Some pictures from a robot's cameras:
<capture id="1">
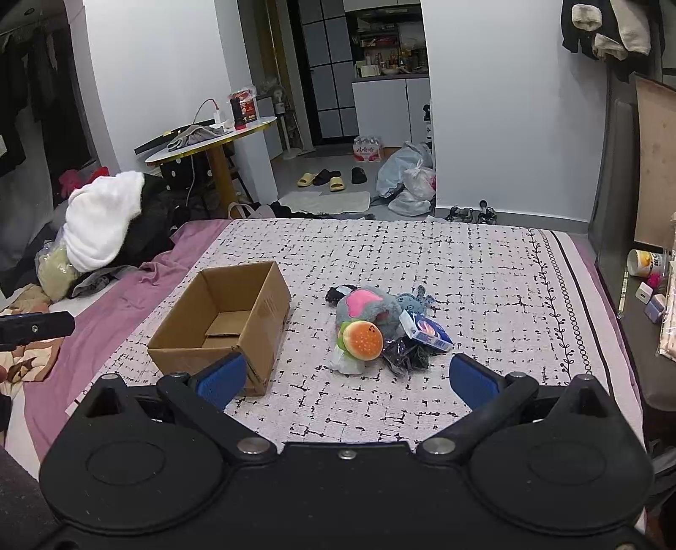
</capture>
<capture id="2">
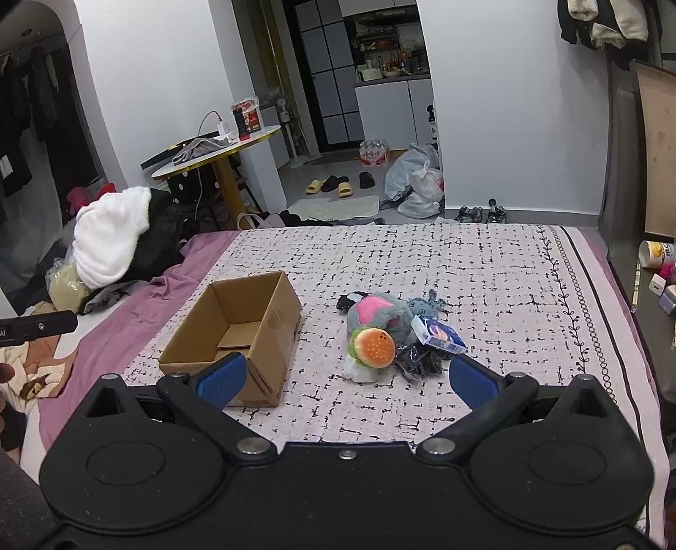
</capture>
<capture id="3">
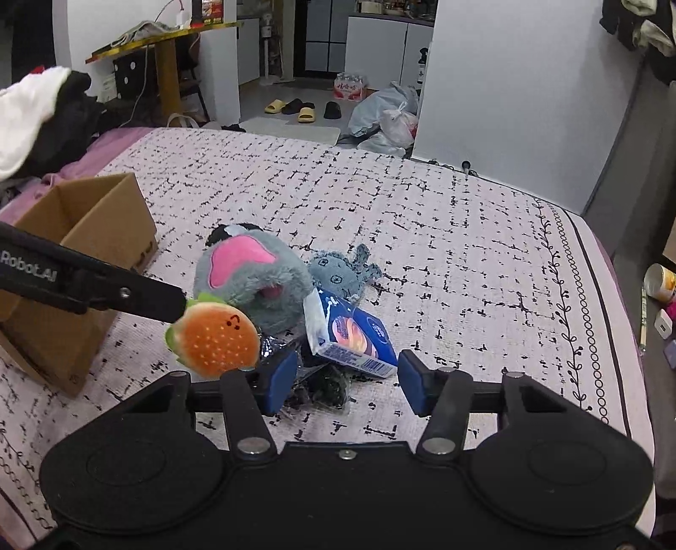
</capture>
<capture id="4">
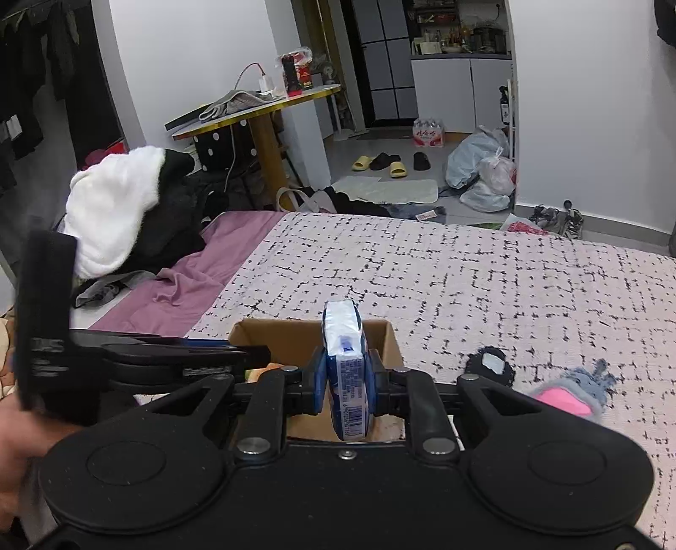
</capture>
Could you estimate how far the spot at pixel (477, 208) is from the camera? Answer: about 55.9 inches
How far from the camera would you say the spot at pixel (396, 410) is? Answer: about 3.6 inches
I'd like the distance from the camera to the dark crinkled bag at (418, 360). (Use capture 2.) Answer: about 15.4 inches
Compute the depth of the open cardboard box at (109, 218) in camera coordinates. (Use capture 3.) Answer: about 8.5 inches
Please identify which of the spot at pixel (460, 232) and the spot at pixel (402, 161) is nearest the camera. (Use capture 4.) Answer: the spot at pixel (460, 232)
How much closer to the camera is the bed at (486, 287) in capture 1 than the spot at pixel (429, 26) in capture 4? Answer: 60.8 inches
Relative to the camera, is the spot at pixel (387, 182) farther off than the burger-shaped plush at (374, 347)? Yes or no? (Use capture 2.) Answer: yes
